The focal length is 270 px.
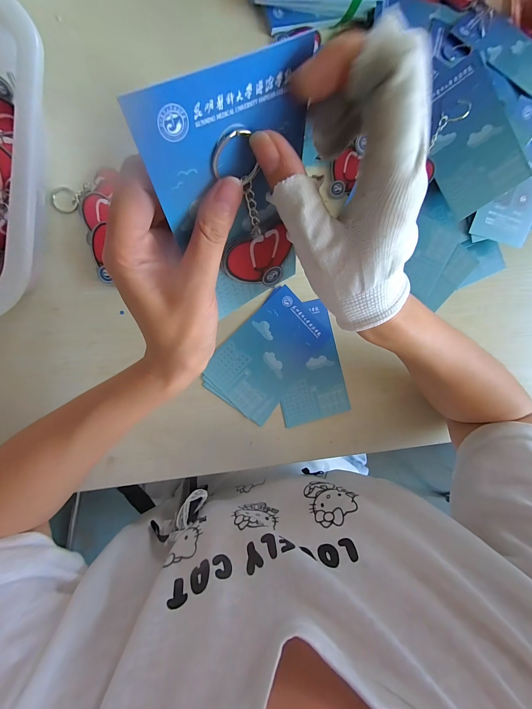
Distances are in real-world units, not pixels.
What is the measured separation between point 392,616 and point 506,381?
212 mm

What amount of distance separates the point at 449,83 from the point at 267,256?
0.297 m

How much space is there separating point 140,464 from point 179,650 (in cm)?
16.0

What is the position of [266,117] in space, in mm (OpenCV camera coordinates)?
(0, -105, 121)

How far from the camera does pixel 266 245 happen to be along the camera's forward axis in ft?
0.577

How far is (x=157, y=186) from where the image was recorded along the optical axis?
0.117 metres

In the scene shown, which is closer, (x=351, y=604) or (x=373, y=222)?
(x=373, y=222)

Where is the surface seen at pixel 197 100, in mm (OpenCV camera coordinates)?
(-25, -93, 100)

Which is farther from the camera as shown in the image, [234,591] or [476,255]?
[476,255]

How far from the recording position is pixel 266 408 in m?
0.305

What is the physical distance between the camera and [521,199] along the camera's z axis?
1.035 feet

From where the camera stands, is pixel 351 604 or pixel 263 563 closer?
pixel 351 604

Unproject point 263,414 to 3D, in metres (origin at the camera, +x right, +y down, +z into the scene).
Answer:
(-0.003, 0.067, 0.304)

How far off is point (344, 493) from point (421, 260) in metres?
0.266

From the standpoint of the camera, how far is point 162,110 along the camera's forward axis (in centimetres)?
9.7

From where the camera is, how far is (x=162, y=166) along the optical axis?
11.2cm

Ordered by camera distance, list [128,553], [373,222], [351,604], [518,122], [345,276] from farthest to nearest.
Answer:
[518,122]
[128,553]
[351,604]
[345,276]
[373,222]

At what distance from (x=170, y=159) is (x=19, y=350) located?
0.906ft

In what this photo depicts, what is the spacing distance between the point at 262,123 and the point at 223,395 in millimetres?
235

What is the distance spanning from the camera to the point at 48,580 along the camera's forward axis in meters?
0.199

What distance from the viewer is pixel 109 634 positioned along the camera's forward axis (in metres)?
0.195

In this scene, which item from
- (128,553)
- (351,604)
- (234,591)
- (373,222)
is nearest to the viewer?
(373,222)

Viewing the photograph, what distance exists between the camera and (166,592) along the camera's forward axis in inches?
8.20
